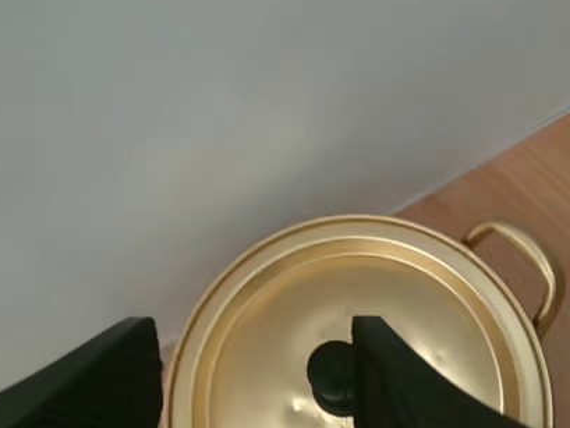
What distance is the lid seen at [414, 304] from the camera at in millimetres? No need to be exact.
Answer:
around 248mm
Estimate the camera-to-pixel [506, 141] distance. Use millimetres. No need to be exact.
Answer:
around 359mm
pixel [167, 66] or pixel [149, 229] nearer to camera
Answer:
pixel [167, 66]
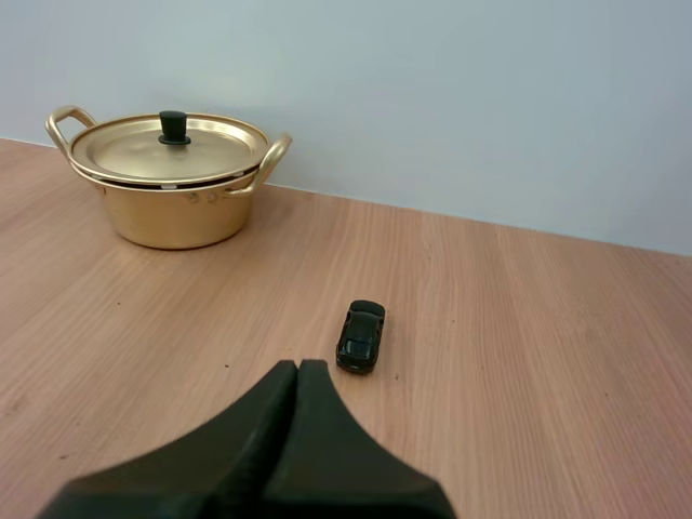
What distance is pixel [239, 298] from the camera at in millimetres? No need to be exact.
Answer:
around 330mm
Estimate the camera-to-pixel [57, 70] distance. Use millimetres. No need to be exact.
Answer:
around 461mm
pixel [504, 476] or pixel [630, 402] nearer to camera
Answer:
pixel [504, 476]
